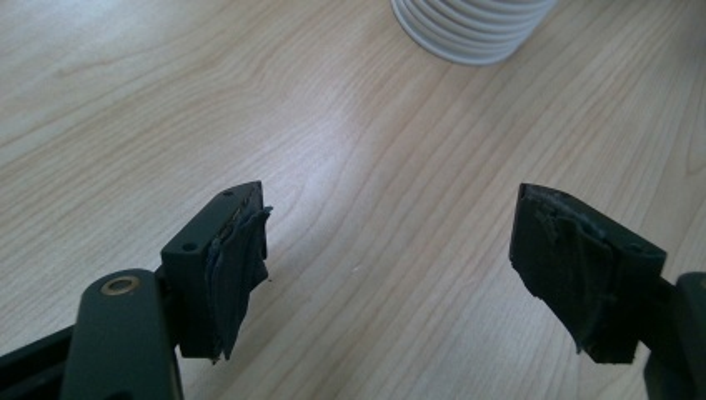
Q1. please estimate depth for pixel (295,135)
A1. Maybe 144mm.

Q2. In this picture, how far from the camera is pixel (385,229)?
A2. Close to 139mm.

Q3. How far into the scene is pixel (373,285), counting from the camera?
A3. Approximately 131mm.

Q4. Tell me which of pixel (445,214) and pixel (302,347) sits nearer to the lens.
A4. Pixel (302,347), I think.

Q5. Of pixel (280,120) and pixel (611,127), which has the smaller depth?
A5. The closer one is pixel (280,120).

